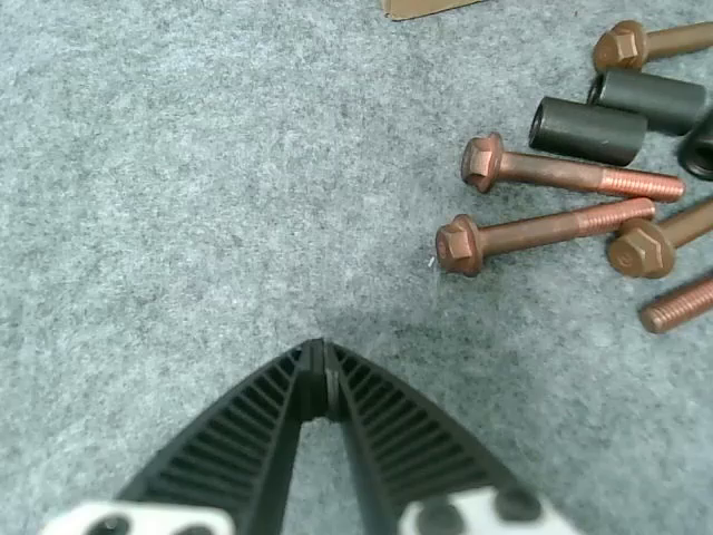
Question: Say the depth of the spot at pixel x=77, y=116. Tell me briefly.
Answer: Its depth is about 0.19 m.

Question: What is the Euclidean distance between the spot at pixel x=66, y=324 and the spot at pixel x=77, y=116? Tell me briefly.
Answer: Around 0.08 m, point to point.

Question: How far does the camera sit from the spot at pixel x=66, y=324? Tell me briefly.
Answer: Somewhere near 0.17 m.

Question: What's the depth to the spot at pixel x=94, y=434? Tell me briefly.
Answer: The camera is 0.15 m from the spot at pixel x=94, y=434.

Question: Estimate depth: the spot at pixel x=554, y=339. Tell me briefly.
Answer: 0.16 m or so.

Question: I want to know how far the spot at pixel x=94, y=434 is from the spot at pixel x=554, y=339. Tell me briefly.
Answer: I'd say 0.15 m.

Question: What distance separates the spot at pixel x=445, y=291 from the camera? Tell me briefly.
Answer: Its depth is about 0.17 m.

Question: The spot at pixel x=536, y=383 is how far from the camera? Tell me briefly.
Answer: It's roughly 0.16 m from the lens.

